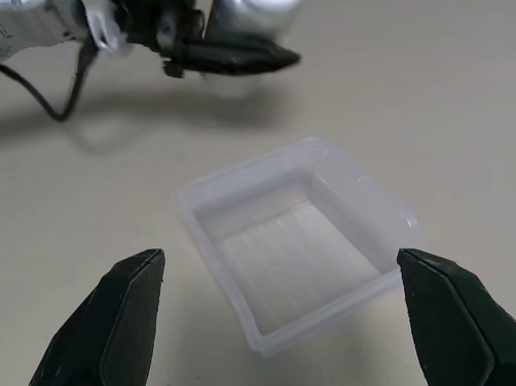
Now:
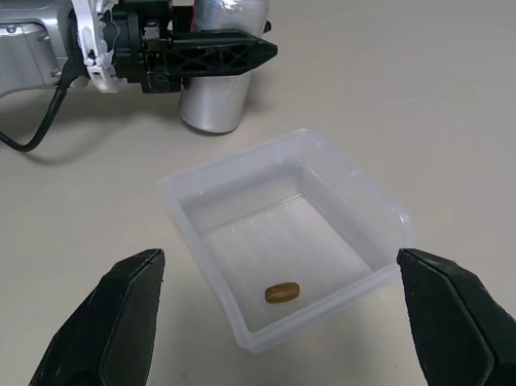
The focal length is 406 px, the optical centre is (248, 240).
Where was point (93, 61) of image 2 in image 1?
moved
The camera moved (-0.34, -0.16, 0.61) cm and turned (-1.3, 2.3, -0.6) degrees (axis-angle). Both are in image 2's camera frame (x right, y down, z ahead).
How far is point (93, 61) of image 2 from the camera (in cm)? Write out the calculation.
In image 1: it moved, so can't triangulate
Depth ≈ 25.4 cm
